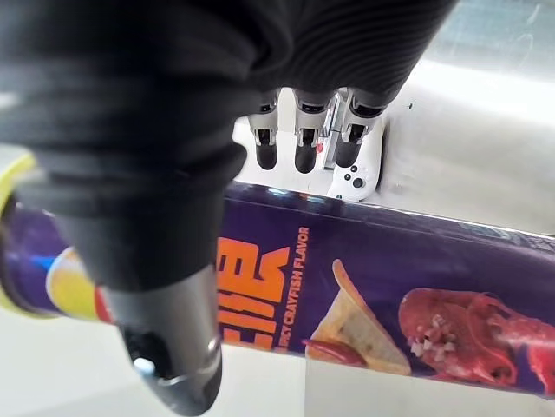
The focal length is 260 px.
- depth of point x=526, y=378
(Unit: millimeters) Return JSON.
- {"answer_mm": 86}
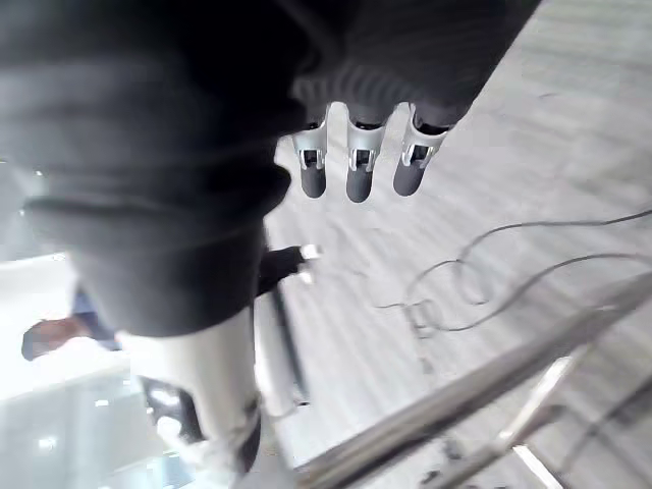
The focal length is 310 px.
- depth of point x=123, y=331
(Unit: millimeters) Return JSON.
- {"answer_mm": 80}
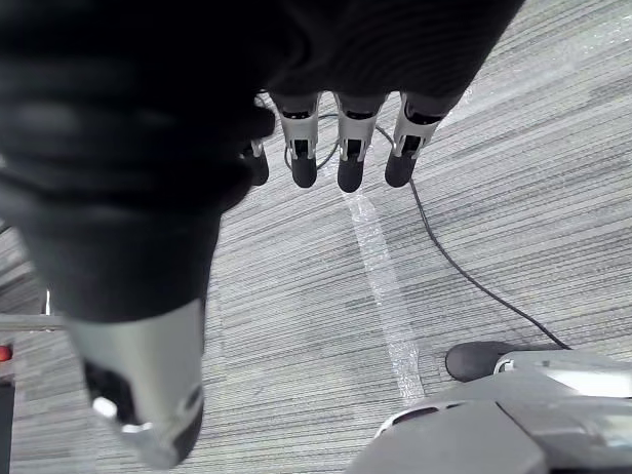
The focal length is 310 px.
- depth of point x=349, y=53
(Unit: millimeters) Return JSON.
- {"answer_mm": 71}
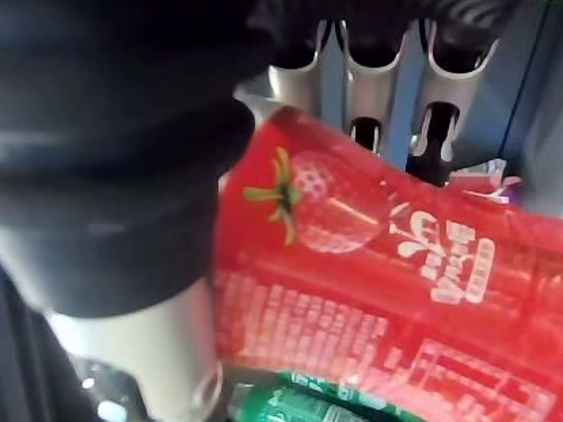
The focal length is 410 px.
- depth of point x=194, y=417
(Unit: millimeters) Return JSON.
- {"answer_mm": 86}
